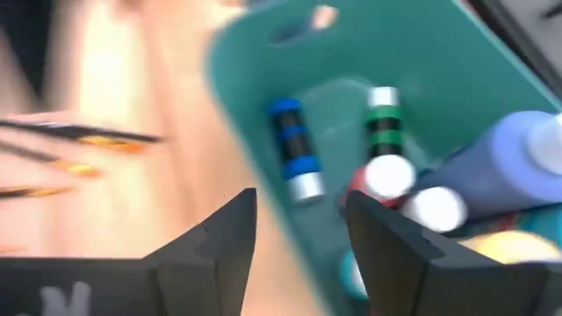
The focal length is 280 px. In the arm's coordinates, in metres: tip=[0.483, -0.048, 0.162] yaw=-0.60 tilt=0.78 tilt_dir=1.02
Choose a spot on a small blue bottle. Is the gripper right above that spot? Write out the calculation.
Small blue bottle: pixel (294, 162)
Where the gripper would land: (297, 252)
Offset right in the picture: about -0.002 m
Offset up in the picture: about 0.074 m
Picture right, in the arm's axes = (cos(yaw), sin(yaw)) = (cos(-0.60), sin(-0.60)) = (0.825, -0.565)
Picture up, in the arm's axes = (-sin(yaw), cos(yaw)) = (0.565, 0.825)
Move = offset right * picture right + offset up * picture up = -0.002 * (0.825, -0.565) + 0.074 * (0.565, 0.825) = (0.040, 0.062) m
New position = tip + move = (0.483, -0.048) + (0.040, 0.062) = (0.523, 0.014) m
Distance to move = sqrt(0.040^2 + 0.062^2) = 0.074 m
Lined up (within 0.02 m)? 0.074 >= 0.02, so no
